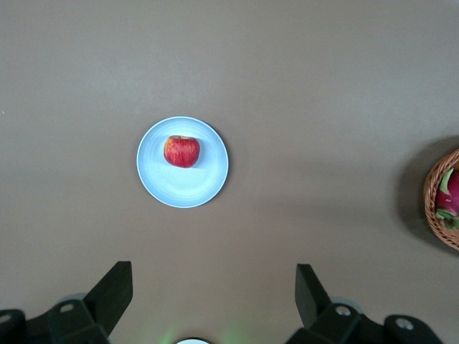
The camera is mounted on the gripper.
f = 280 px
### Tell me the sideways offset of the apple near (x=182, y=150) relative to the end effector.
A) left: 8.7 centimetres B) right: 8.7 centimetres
A)

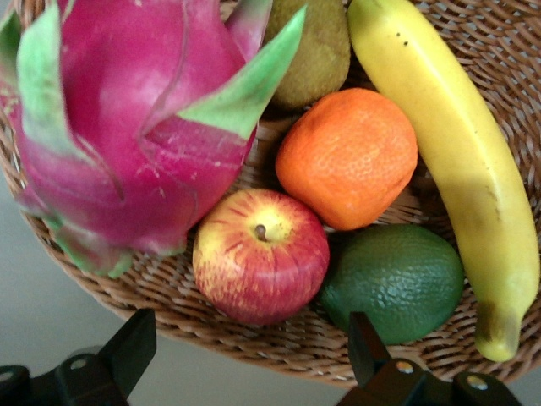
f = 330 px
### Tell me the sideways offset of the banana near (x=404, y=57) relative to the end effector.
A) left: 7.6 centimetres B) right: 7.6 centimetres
B)

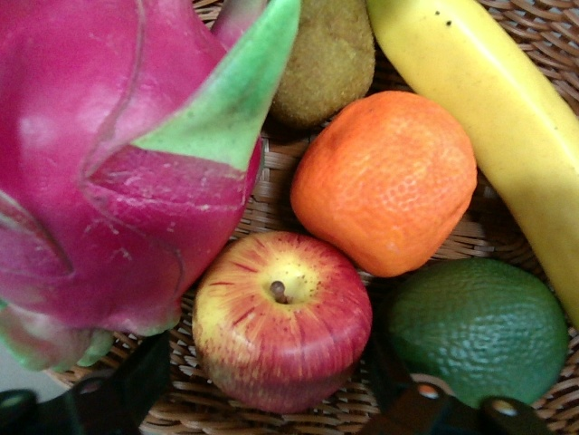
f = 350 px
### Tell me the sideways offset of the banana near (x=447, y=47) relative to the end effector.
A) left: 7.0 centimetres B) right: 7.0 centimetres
B)

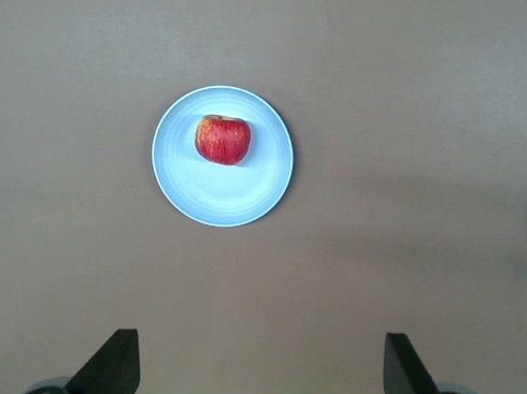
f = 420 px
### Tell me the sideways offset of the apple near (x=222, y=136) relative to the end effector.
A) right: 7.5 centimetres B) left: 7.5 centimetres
B)

